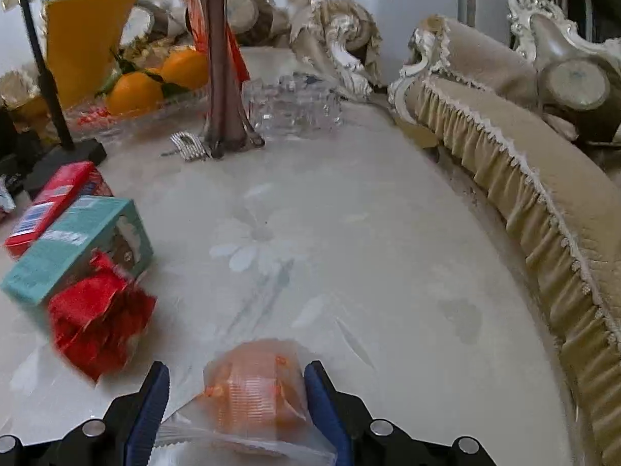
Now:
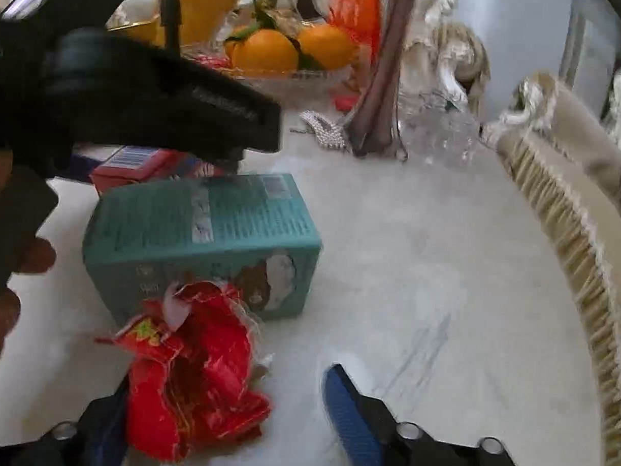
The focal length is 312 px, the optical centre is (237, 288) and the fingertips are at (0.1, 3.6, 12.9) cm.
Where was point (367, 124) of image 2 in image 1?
[219, 127]
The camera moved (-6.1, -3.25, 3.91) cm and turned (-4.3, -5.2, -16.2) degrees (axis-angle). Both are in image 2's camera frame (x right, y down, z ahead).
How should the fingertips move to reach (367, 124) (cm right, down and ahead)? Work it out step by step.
Same point in image 1: (219, 127)
Lens distortion: too large to triangulate
Depth by eye ≈ 25.2 cm
Right of the camera ≈ 12.5 cm
Down from the camera ≈ -15.8 cm
From the fingertips = (right, down, depth) - fingertips = (12.5, -15.8, 25.2) - (0.1, 3.6, 12.9) = (12.4, -19.4, 12.3) cm
Between the fingers? no
